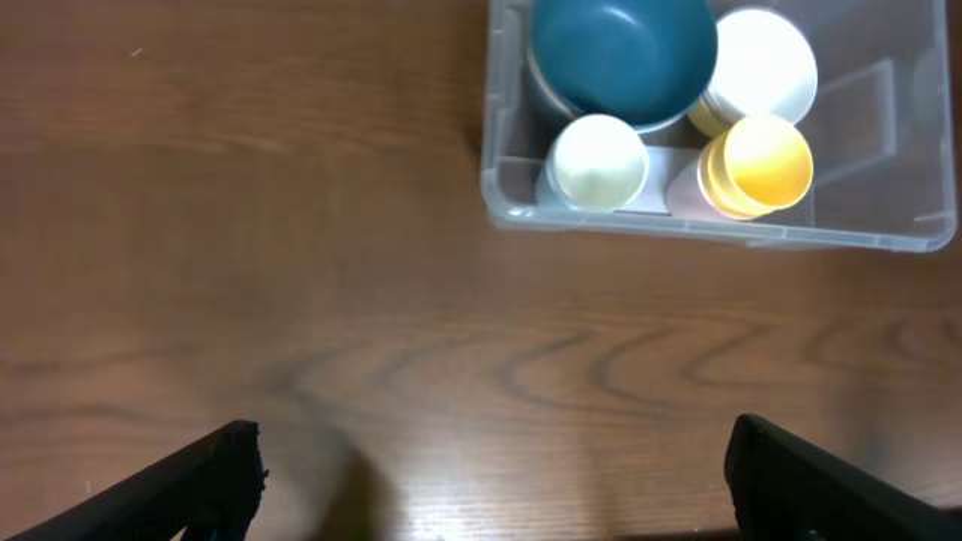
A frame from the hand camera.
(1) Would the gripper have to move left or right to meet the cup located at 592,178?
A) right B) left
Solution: A
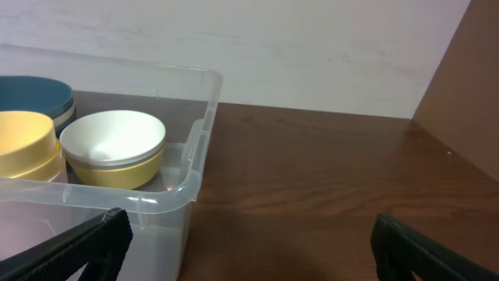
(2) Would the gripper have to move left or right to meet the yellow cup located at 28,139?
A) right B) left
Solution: B
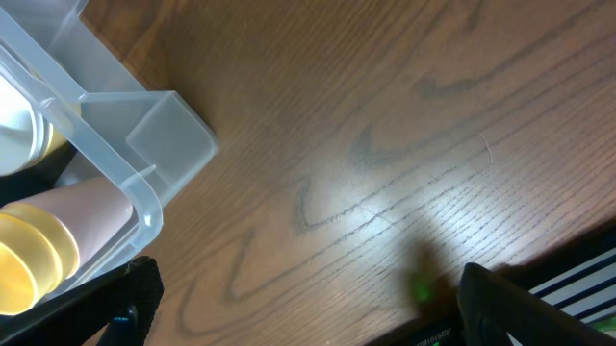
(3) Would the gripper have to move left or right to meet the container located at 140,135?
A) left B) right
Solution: A
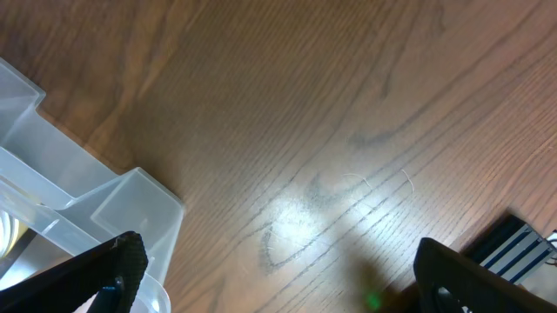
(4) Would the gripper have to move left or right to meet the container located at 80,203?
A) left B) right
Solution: A
